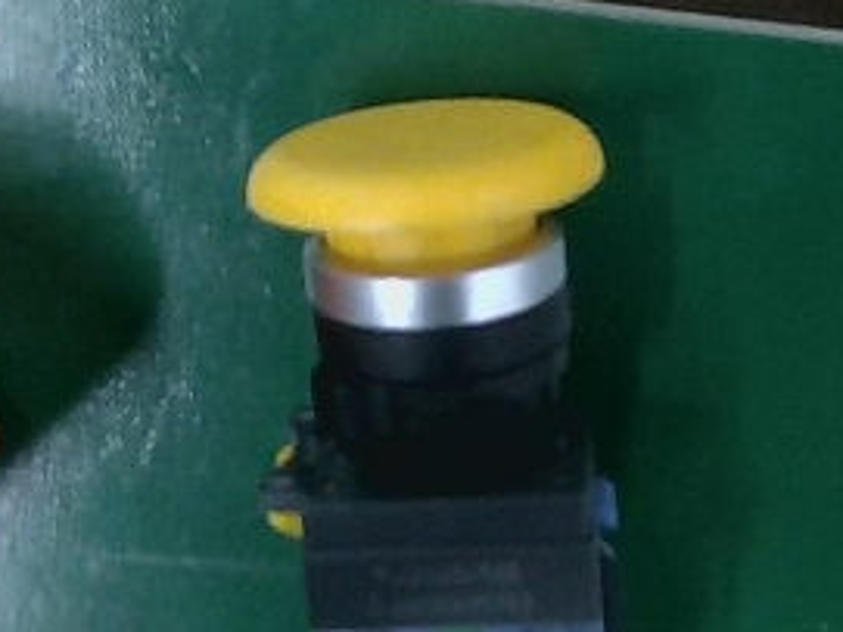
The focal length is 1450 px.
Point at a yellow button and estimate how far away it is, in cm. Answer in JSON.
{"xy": [424, 185], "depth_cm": 15.1}
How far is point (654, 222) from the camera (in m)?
0.176
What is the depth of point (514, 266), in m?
0.153
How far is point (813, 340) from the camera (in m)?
0.177
